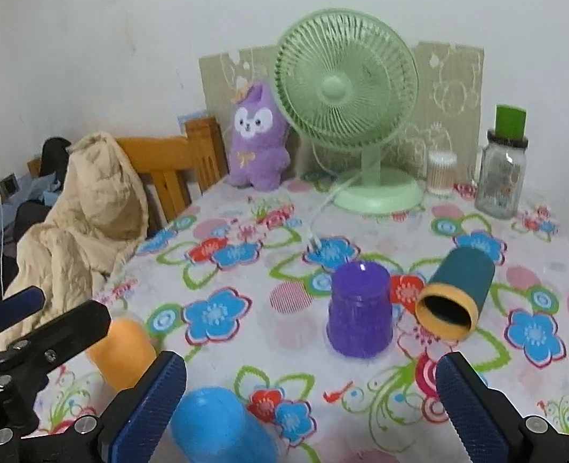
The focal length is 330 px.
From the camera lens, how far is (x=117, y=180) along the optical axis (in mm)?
802

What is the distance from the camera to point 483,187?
47.8cm

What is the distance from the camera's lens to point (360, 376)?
0.280 m

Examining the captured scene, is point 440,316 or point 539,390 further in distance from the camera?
point 440,316

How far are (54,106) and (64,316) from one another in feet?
3.836

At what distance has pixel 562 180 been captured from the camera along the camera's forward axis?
502mm

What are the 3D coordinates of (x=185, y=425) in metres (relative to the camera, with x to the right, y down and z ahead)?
(-0.066, 0.122, 0.177)

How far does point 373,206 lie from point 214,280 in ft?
0.925

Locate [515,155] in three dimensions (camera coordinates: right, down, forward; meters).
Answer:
(0.361, -0.132, 0.418)

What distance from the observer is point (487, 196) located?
18.68 inches

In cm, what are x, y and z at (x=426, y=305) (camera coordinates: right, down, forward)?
(15.4, 7.8, 32.5)

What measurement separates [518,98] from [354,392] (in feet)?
1.952

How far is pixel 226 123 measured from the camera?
2.427ft

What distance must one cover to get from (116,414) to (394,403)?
24.8 centimetres

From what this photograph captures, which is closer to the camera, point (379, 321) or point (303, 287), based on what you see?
point (379, 321)

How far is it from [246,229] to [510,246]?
422 millimetres

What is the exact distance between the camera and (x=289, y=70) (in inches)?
17.40

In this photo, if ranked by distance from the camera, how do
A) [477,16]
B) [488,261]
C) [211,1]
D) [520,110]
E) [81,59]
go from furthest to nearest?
[81,59] > [211,1] > [477,16] > [520,110] > [488,261]

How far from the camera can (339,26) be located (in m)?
0.376

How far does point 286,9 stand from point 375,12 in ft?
0.580

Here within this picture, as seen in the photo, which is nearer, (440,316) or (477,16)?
(440,316)

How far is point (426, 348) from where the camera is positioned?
0.291 m

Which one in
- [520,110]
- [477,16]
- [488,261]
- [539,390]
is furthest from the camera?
[477,16]
